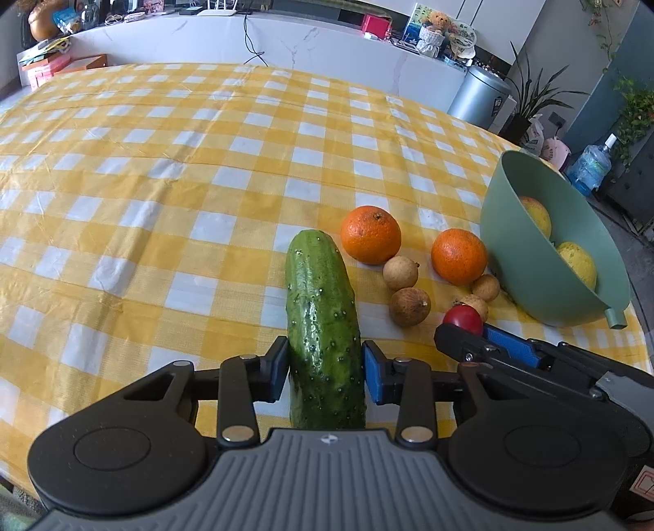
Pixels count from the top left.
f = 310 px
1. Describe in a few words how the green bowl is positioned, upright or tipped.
Tipped on its side
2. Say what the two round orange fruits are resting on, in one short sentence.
The orange fruits are resting on a yellow-and-white checked tablecloth.
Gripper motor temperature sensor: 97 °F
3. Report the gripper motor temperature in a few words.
97 °F
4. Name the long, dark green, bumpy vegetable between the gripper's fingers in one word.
Cucumber
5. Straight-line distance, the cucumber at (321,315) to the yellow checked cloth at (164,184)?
roughly 18.7 centimetres
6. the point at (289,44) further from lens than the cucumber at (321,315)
yes
